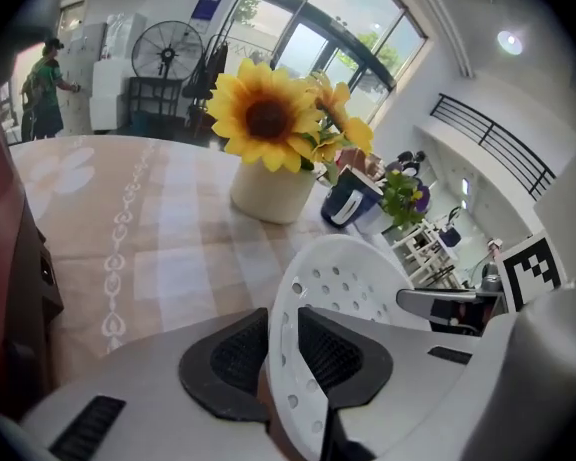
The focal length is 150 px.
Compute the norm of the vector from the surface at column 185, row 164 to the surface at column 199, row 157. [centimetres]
It's about 3.5 cm.

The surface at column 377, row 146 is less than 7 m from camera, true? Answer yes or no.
yes

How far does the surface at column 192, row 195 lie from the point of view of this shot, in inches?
Somewhere near 6.3 in.

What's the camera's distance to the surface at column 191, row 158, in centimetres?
About 20.4 cm.

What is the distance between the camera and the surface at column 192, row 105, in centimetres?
Its depth is about 161.2 cm.

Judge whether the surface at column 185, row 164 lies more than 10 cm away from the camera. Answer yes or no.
yes

